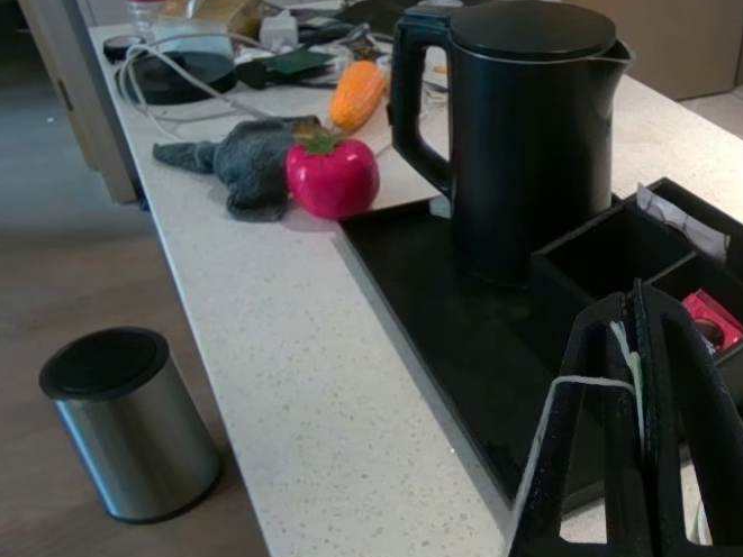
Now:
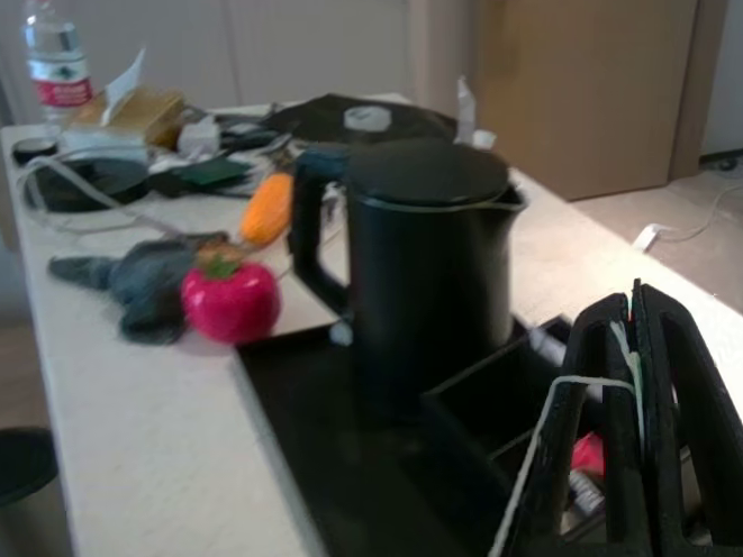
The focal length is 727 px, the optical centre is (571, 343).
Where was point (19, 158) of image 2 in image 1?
[111, 55]
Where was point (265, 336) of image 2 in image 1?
[367, 210]
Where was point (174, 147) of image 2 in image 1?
[257, 39]
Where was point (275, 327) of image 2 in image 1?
[376, 202]
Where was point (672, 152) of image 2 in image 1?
[739, 55]
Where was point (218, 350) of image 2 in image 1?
[322, 226]
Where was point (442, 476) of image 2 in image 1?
[549, 337]
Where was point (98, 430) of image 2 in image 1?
[220, 296]
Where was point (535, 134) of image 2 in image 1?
hidden
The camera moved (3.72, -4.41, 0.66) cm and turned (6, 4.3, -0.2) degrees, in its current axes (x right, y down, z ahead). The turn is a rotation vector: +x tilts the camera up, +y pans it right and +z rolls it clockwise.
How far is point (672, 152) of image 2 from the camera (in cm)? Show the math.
Same point in image 1: (739, 55)
Lens distortion: small
With the camera's turn undone = (739, 55) rotated by (-6, -4.3, 0.2) degrees = (678, 144)
Parallax in y = 144 − 152 = -8 px, too small to triangulate
Depth ≈ 326.6 cm
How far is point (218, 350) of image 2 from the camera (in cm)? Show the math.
Same point in image 1: (322, 226)
Lens distortion: small
With the camera's turn undone = (322, 226) rotated by (-6, -4.3, 0.2) degrees = (263, 300)
Parallax in y = 300 − 350 = -50 px
Pixels from centre = 300 − 343 = -43 px
Depth = (focal length × move down − pixels from centre × move ahead) / parallax = (727 × (-4.41) − (-43) × 0.66) / (-50) = (-3206.07 − (-28.38)) / (-50) = -3177.69 / (-50) = 63.6 cm
